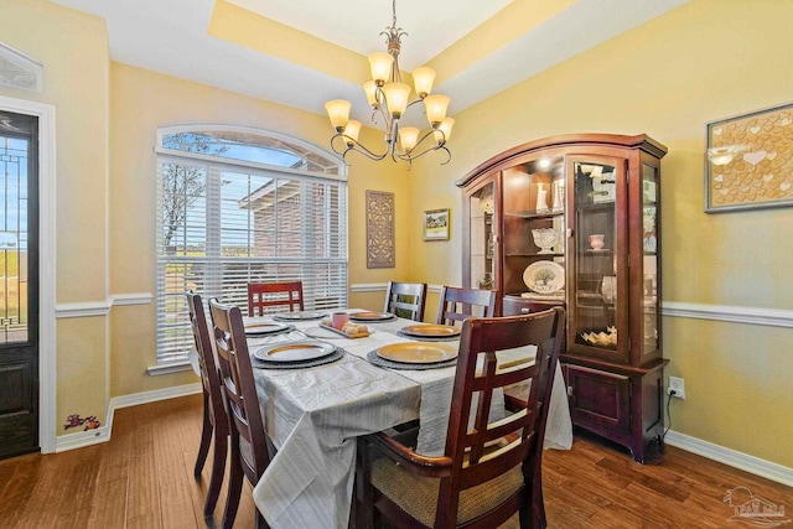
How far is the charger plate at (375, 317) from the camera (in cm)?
240.5
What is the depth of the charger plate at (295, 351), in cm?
153.9
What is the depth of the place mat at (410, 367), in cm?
138.4
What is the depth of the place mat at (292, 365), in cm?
138.5
